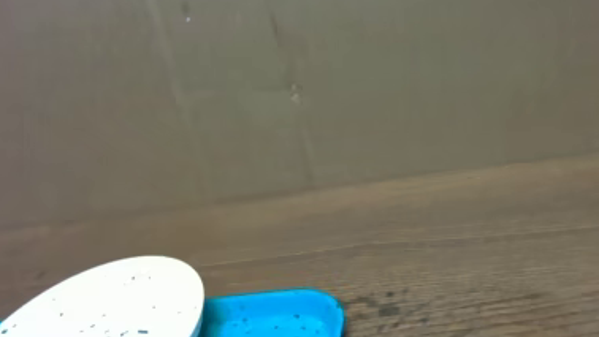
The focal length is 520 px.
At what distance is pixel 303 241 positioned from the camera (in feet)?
1.76

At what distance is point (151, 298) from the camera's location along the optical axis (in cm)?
46.2

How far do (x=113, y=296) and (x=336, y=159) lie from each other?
0.29 meters

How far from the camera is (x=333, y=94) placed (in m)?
0.61

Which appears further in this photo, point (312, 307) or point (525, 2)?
point (525, 2)

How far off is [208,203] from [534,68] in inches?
17.20

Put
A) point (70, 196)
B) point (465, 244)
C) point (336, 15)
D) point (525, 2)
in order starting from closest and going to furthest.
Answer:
point (465, 244), point (525, 2), point (336, 15), point (70, 196)

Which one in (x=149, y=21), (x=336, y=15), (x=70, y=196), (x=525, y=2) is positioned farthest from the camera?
(x=70, y=196)

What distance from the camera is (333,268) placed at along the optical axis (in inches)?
18.65

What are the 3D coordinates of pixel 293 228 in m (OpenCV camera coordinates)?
(-0.004, 0.066, 0.568)

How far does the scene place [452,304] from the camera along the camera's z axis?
38.0 cm

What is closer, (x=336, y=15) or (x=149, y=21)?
(x=336, y=15)

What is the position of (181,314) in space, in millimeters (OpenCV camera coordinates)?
(-93, 118, 425)

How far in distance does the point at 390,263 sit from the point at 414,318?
0.273 ft

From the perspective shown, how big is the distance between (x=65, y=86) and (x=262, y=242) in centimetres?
33.2

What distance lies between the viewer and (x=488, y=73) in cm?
55.4

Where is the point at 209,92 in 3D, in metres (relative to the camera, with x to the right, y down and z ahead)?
(-0.104, -0.090, 0.644)

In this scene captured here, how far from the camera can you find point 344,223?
549 mm

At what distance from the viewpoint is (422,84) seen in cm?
57.7

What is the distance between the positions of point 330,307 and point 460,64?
1.045ft

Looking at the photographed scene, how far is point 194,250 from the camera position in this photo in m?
0.58

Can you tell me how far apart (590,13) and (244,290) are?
0.45m

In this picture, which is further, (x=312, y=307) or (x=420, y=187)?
(x=420, y=187)
